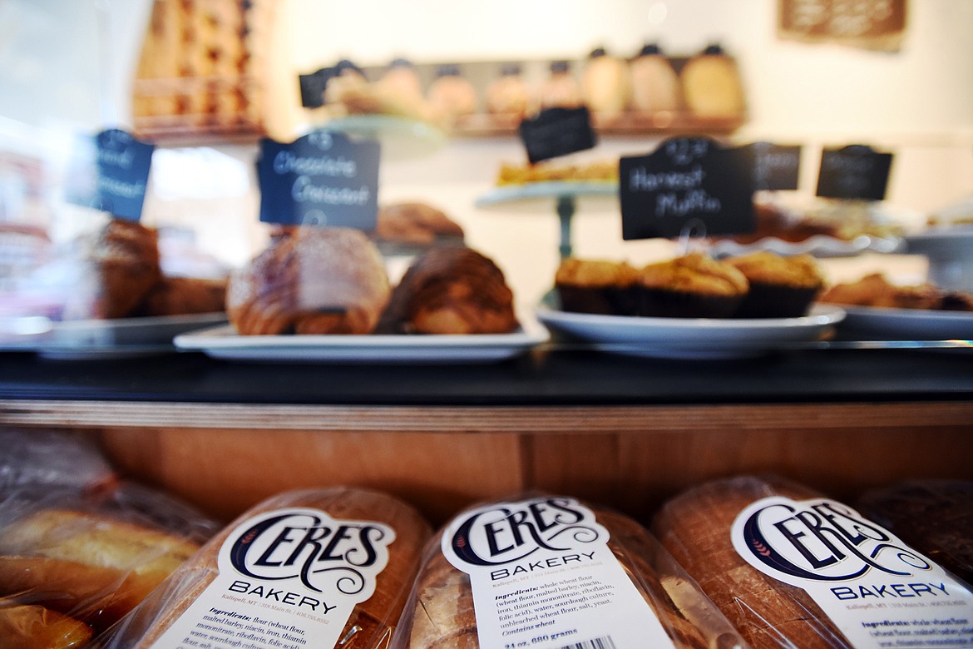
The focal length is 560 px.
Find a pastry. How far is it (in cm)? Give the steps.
Pixel: (310, 285)
Endpoints: (227, 300), (384, 271)
Span in pixels = √((384 − 227)² + (300 − 271)²) = 160 px
Actual span ≈ 10.7 cm
Depth = focal length × actual span ÷ span in pixels = 560 × 10.7 ÷ 160 = 37.5 cm
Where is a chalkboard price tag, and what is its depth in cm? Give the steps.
Pixel: (686, 190)
Endpoints: (619, 196), (753, 185)
Span in pixels = √((753 − 619)² + (196 − 185)²) = 134 px
Actual span ≈ 9.4 cm
Depth = focal length × actual span ÷ span in pixels = 560 × 9.4 ÷ 134 = 39.3 cm
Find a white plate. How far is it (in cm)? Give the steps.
Pixel: (365, 346)
Endpoints: (178, 346), (545, 340)
Span in pixels = √((545 − 178)² + (346 − 340)²) = 367 px
Actual span ≈ 23.3 cm
Depth = focal length × actual span ÷ span in pixels = 560 × 23.3 ÷ 367 = 35.6 cm
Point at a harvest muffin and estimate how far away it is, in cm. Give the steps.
Pixel: (691, 288)
Endpoints: (637, 289), (748, 286)
Span in pixels = √((748 − 637)² + (289 − 286)²) = 111 px
Actual span ≈ 7.6 cm
Depth = focal length × actual span ÷ span in pixels = 560 × 7.6 ÷ 111 = 38.3 cm
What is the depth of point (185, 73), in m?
0.419
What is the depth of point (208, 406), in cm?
31.2
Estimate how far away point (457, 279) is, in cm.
38.2
